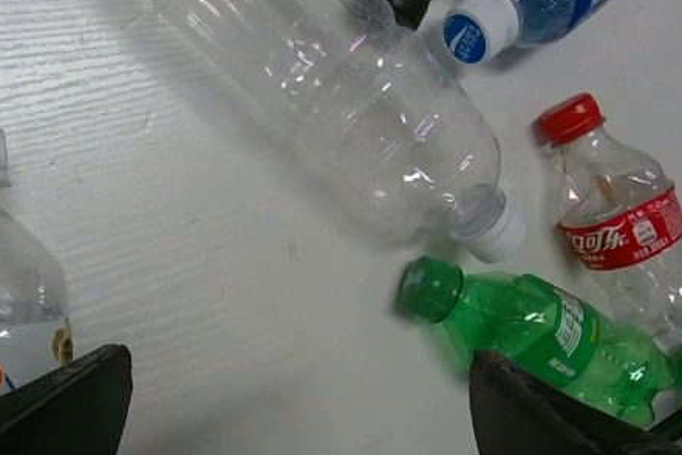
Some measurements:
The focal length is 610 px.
Q: For a loop over y counting down from height-1 in top-left-origin pixel coordinates, which is reached first, the green plastic bottle at (603, 362) or the red-labelled bottle at (620, 215)?
A: the green plastic bottle
Q: If objects were handed over in order from the top of the image to the bottom, which of the green plastic bottle at (603, 362) or the red-labelled bottle at (620, 215) would be handed over first?
A: the red-labelled bottle
